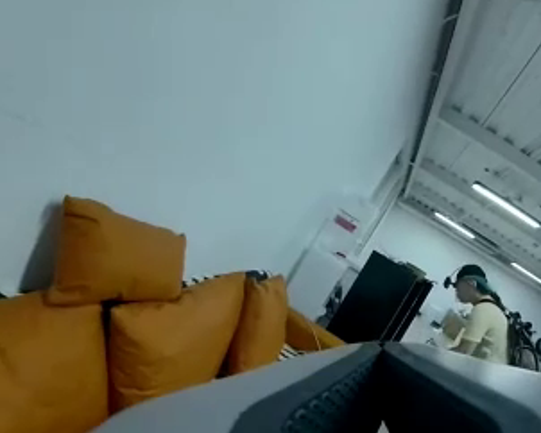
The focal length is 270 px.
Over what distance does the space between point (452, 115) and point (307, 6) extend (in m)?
2.40

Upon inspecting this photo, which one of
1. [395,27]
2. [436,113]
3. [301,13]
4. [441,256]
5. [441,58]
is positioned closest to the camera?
[301,13]

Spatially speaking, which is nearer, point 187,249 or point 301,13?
point 301,13

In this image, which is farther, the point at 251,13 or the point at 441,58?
the point at 441,58

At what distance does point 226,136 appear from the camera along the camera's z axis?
66.4cm

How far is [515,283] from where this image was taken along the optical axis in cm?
304.7

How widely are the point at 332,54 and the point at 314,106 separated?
18.6cm

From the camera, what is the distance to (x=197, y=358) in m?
0.67

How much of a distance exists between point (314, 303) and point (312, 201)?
66.8 cm

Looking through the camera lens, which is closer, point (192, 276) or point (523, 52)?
point (192, 276)

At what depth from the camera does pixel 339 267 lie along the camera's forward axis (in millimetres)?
1622

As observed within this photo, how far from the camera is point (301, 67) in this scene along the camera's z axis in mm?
714

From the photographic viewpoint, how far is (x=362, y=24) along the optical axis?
0.79m

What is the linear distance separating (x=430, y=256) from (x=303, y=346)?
10.775 ft

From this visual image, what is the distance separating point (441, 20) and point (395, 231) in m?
3.18

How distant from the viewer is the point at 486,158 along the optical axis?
233.2 centimetres

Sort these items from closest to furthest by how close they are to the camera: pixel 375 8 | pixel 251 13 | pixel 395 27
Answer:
pixel 251 13, pixel 375 8, pixel 395 27

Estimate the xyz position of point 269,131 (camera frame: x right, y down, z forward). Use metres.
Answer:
(-0.010, -0.244, 0.788)

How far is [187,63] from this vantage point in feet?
1.53

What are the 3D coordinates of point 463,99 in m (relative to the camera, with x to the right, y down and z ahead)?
(1.724, -1.158, 1.966)

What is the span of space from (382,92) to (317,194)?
67.0 cm

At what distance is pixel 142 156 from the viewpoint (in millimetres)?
513

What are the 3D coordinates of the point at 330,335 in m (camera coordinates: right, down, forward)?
(0.259, 0.579, 1.237)
